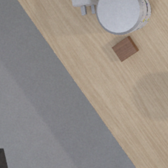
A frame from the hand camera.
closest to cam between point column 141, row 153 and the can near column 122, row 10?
the can near column 122, row 10
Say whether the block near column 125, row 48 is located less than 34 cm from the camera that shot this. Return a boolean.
false
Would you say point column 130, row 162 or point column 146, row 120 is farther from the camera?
point column 130, row 162
